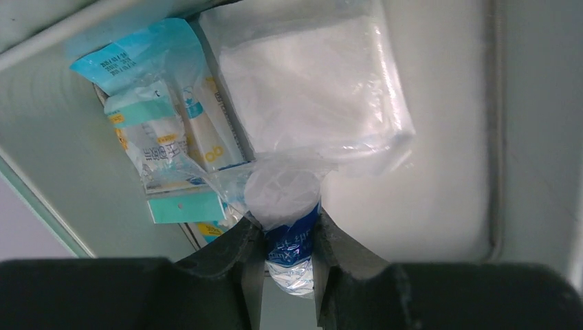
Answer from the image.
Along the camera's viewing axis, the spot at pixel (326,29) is 5.3 inches out.
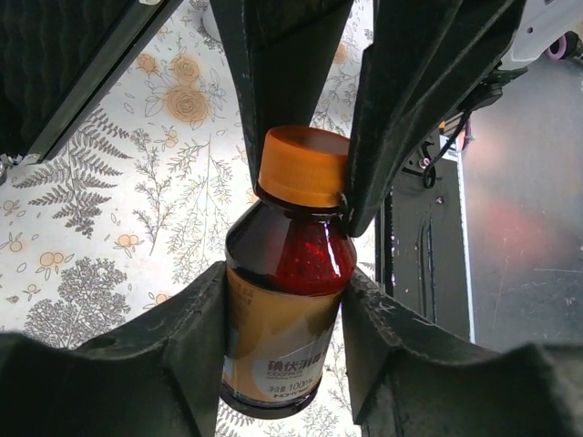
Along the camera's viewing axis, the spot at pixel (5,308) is 11.5 inches out.
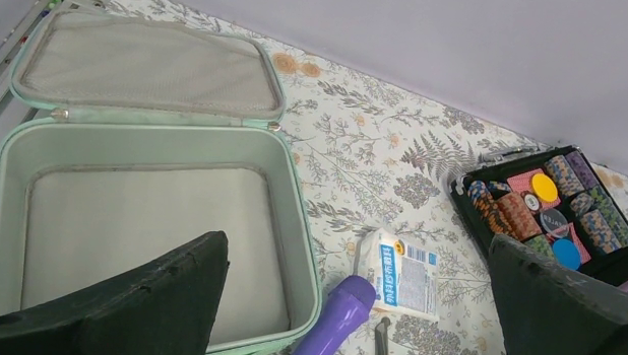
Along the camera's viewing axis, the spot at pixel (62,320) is 3.0 inches out.
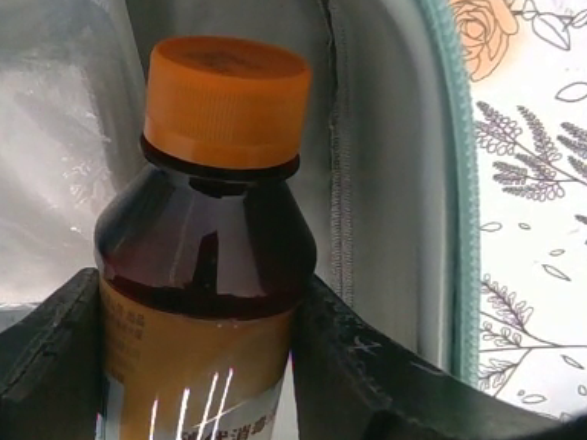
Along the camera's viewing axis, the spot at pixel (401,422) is 2.9 inches out.
